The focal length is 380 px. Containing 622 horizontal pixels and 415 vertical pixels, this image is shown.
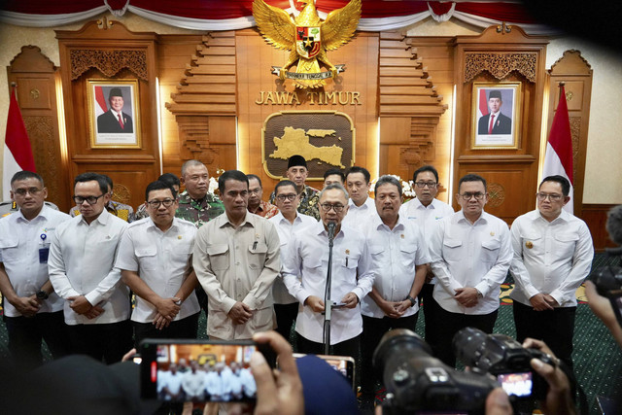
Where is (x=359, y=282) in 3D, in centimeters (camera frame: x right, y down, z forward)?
(30, 47, 239)

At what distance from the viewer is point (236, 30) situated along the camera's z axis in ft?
18.8

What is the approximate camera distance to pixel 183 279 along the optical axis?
2.36 meters

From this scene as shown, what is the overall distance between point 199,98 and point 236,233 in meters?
4.05

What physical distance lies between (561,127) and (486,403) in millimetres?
5740

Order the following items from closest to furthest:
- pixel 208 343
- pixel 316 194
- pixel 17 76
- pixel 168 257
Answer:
pixel 208 343 < pixel 168 257 < pixel 316 194 < pixel 17 76

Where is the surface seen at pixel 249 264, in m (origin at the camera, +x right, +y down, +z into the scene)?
(-0.37, 0.34, 2.26)

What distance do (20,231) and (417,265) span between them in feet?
8.66

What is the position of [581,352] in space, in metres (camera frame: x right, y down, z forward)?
(2.29, 1.22, 3.22)

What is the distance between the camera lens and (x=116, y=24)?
563 centimetres

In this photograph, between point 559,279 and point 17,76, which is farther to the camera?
point 17,76

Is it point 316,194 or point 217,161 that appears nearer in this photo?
point 316,194

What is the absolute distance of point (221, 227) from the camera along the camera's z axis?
7.46ft

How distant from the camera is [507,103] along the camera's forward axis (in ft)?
19.9

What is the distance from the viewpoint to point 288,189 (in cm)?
293

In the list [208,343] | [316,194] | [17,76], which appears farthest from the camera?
[17,76]

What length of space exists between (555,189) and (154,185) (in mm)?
2616

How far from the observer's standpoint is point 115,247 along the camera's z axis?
2.38 metres

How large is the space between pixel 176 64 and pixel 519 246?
538 cm

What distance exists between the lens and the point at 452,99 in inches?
239

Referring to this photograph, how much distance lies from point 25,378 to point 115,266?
204 cm

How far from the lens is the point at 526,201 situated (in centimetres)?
620

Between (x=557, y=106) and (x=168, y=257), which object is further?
(x=557, y=106)
